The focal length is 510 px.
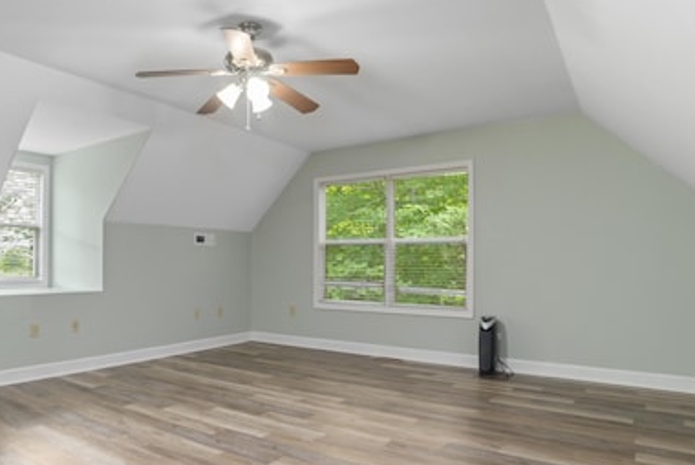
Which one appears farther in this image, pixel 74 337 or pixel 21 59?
pixel 74 337

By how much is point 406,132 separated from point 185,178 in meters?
2.33

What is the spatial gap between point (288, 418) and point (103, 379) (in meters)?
1.89

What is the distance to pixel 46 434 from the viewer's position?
2.72m

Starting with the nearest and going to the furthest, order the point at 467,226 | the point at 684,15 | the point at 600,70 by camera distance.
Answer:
the point at 684,15
the point at 600,70
the point at 467,226

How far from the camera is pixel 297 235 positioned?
21.0 ft

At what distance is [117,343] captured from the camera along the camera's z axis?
4829 mm

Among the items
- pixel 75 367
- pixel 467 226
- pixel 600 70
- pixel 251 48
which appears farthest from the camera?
pixel 467 226

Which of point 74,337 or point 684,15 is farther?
point 74,337

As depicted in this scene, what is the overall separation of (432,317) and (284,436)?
2871 millimetres

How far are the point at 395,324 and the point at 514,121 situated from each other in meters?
2.32

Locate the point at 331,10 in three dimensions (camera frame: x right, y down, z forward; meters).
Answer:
(-0.11, -1.18, 2.85)

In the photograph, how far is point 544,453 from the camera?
117 inches

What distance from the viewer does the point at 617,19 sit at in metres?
2.54

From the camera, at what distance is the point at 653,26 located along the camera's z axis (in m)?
2.37

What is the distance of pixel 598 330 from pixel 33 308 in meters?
4.95

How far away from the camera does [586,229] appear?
5000mm

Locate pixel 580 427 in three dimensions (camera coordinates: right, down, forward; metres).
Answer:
(1.42, 1.23, 3.48)

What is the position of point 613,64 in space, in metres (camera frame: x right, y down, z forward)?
(1.40, -0.90, 3.18)

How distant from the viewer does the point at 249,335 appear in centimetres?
657

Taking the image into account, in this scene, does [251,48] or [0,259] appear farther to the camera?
[0,259]

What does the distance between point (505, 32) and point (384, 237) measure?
118 inches

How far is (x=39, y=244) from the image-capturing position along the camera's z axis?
5014 mm
